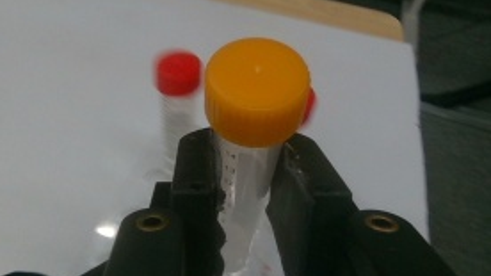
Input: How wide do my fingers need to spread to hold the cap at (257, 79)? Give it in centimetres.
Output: The real-world width of the cap at (257, 79) is close to 1.6cm.
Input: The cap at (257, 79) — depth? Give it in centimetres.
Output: The estimated depth of the cap at (257, 79) from the camera is 6.1cm.
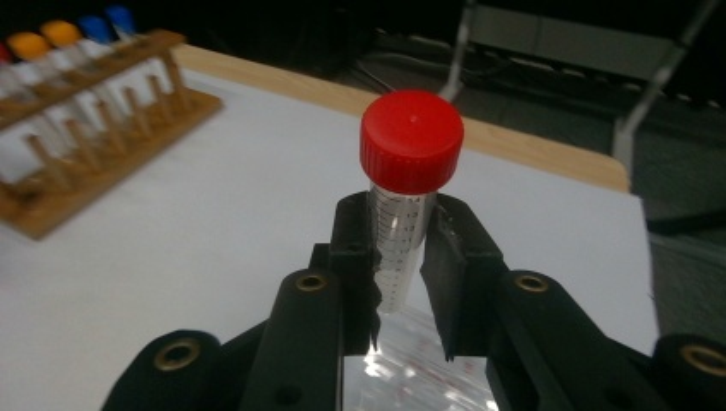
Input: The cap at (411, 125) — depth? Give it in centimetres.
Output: The estimated depth of the cap at (411, 125) from the camera is 6.2cm.
